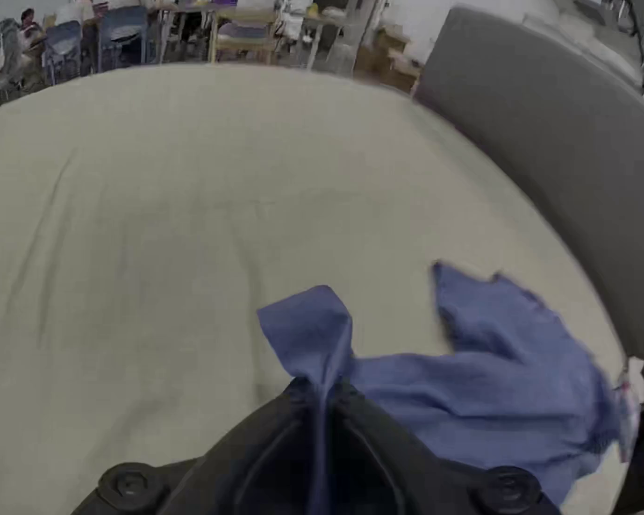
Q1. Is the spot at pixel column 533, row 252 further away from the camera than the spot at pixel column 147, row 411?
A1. Yes

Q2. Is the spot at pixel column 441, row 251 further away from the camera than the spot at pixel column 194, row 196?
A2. Yes

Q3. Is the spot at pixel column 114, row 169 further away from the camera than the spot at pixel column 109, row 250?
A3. Yes

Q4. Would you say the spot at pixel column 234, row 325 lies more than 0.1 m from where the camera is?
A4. Yes

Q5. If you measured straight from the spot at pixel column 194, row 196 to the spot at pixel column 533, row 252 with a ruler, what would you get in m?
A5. 0.595

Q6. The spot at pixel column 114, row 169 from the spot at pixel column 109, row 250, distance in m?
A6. 0.144

